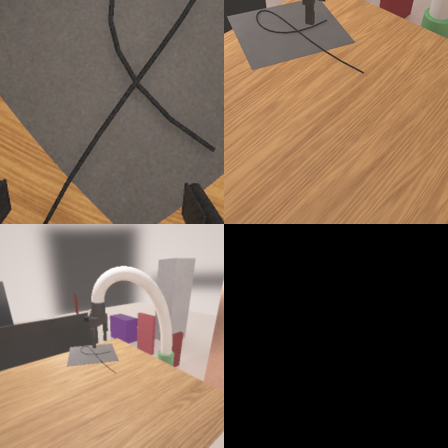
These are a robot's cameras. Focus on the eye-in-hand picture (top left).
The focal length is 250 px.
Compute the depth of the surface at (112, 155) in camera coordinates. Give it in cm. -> It's about 22.6 centimetres away.
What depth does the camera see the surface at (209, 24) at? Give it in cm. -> It's 20.7 centimetres away.
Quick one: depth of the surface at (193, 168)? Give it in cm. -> Estimated at 22.8 centimetres.
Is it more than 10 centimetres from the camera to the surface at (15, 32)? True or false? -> true
